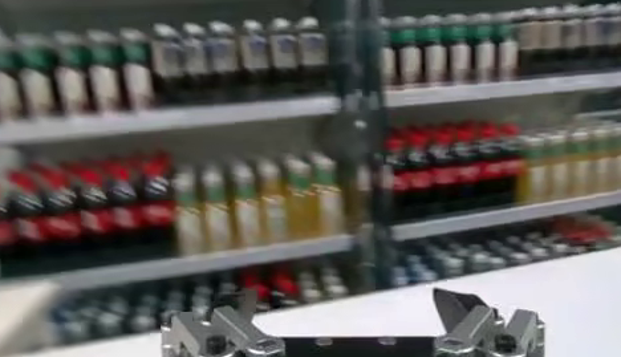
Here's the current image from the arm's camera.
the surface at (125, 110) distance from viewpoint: 105.5 cm.
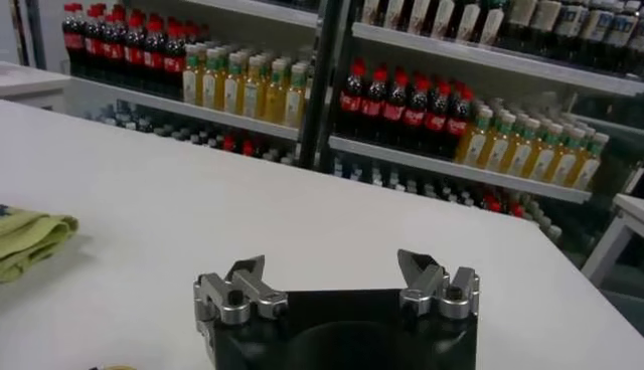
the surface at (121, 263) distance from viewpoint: 34.2 cm.
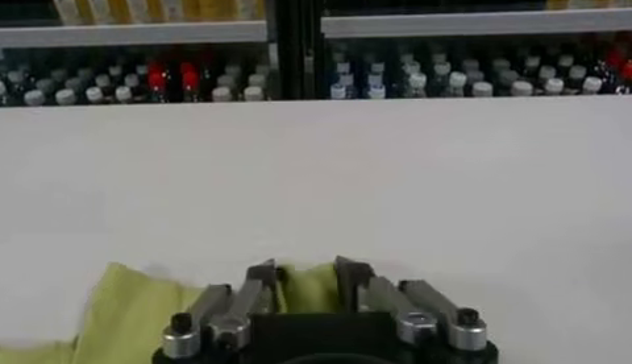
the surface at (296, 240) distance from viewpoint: 25.1 cm.
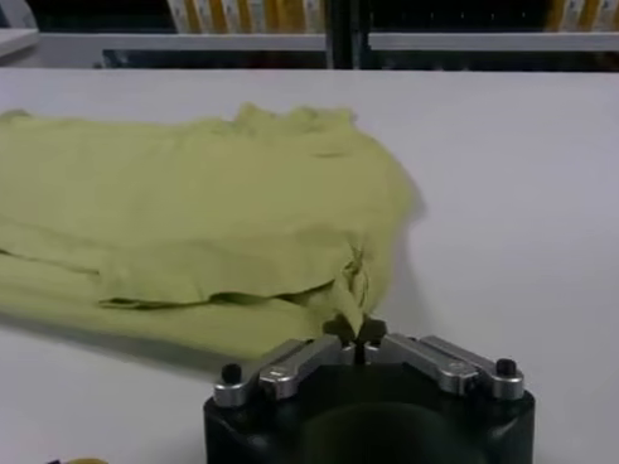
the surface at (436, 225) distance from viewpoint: 33.3 cm.
